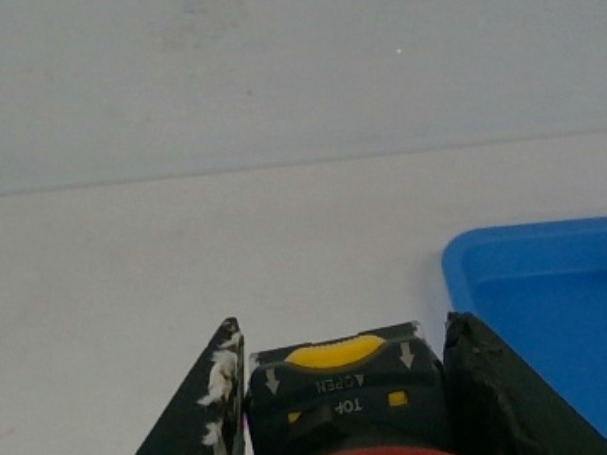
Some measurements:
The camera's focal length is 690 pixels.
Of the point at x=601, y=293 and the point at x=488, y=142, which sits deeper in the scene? point at x=488, y=142
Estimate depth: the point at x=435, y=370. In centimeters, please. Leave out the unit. 9.2
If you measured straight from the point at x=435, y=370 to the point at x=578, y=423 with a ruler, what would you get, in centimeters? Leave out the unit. 2.0
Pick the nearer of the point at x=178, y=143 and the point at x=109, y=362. point at x=109, y=362
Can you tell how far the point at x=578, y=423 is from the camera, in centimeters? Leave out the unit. 7.7
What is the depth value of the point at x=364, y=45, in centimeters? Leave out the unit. 60.8
